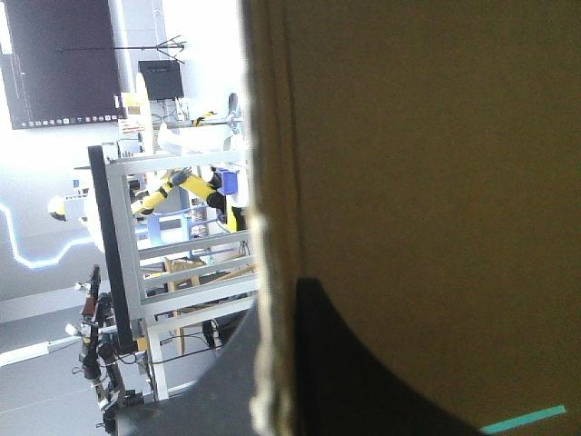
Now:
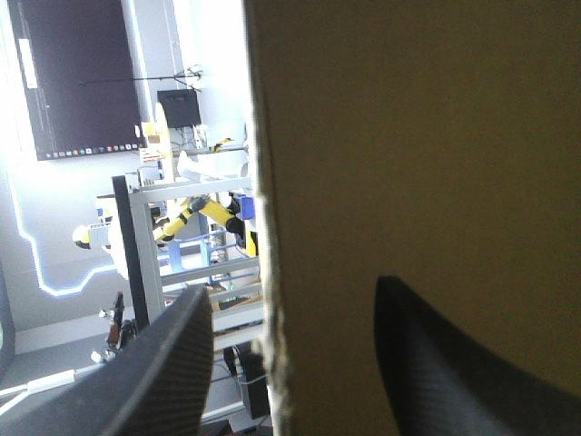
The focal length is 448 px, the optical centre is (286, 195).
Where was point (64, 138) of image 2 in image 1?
[40, 107]
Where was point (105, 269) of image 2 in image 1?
[82, 241]
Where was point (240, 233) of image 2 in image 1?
[221, 208]
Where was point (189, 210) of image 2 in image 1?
[169, 184]
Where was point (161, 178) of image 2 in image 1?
[141, 151]
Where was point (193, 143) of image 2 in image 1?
[175, 116]
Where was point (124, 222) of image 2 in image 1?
[100, 193]
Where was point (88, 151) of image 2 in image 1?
[65, 121]
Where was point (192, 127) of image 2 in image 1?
[174, 100]
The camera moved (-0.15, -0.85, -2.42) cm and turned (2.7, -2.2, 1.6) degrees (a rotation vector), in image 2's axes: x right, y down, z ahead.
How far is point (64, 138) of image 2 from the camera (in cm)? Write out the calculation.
Match in image 1: (40, 107)
Lens distortion: small
Corrected for the turn = (40, 107) rotated by (-2.7, 2.2, -1.6) degrees = (62, 137)
Parallax in x = 62 − 64 = -2 px, too small to triangulate
Estimated depth ≈ 424.9 cm
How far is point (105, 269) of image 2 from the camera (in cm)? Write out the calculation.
Match in image 1: (82, 241)
Lens distortion: small
Corrected for the turn = (82, 241) rotated by (-2.7, 2.2, -1.6) degrees = (103, 267)
Parallax in x = 103 − 105 = -2 px, too small to triangulate
Estimated depth ≈ 452.4 cm
